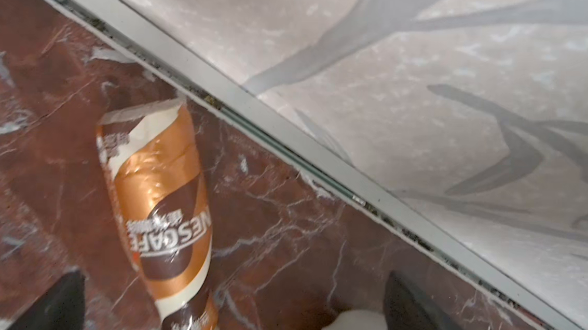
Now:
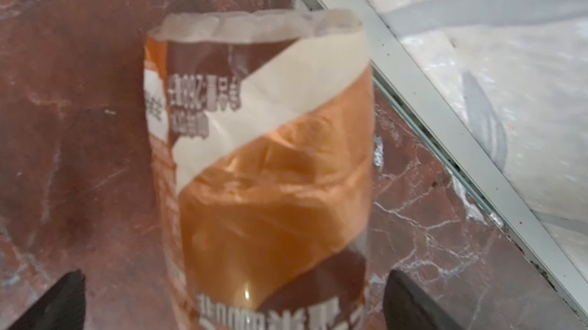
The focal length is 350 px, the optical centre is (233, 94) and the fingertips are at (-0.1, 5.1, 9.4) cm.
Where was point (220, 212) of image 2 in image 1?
[127, 182]
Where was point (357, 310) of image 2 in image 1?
[194, 218]
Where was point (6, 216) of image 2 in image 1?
[40, 218]
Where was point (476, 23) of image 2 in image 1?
[280, 83]
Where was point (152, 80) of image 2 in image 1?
[99, 140]
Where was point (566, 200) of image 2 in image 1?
[394, 177]
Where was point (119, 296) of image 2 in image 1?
[99, 254]
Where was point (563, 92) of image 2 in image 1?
[336, 111]
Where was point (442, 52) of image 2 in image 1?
[278, 100]
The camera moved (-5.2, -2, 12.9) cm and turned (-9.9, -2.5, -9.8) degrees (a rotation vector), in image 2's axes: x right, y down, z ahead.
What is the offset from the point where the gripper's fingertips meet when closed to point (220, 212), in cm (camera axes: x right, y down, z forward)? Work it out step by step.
Match in image 1: (127, 182)
Lens distortion: small
With the camera's turn undone = (127, 182) rotated by (9.9, 2.5, 9.8) degrees = (138, 102)
Shift in y = 102 - 212 = -110 px
Pixels from centre = 102 - 94 = 8 px
Depth = (focal length * move down - pixels from centre * move ahead) / shift = (350 * (-2) - 8 * 12.9) / (-110) = (-700 - 103.2) / (-110) = -803.2 / (-110) = 7.3 cm
Right of the camera ≈ -0.3 cm
Down from the camera ≈ 2.3 cm
From the fingertips = (right, down, depth) - fingertips = (-0.3, 2.3, 7.3) - (-0.1, 5.1, 9.4) = (-0.2, -2.8, -2.1) cm
Between the fingers? no
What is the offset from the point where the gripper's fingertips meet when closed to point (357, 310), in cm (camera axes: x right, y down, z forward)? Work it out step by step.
Match in image 1: (194, 218)
Lens distortion: small
With the camera's turn undone = (194, 218) rotated by (9.9, 2.5, 9.8) degrees = (196, 146)
Shift in y = 146 - 310 = -164 px
Pixels from centre = 146 - 94 = 52 px
Depth = (focal length * move down - pixels from centre * move ahead) / shift = (350 * (-2) - 52 * 12.9) / (-164) = (-700 - 670.8) / (-164) = -1370.8 / (-164) = 8.4 cm
Right of the camera ≈ 3.0 cm
Down from the camera ≈ 4.8 cm
From the fingertips = (right, down, depth) - fingertips = (3.0, 4.8, 8.4) - (-0.1, 5.1, 9.4) = (3.1, -0.3, -1.0) cm
Between the fingers? maybe
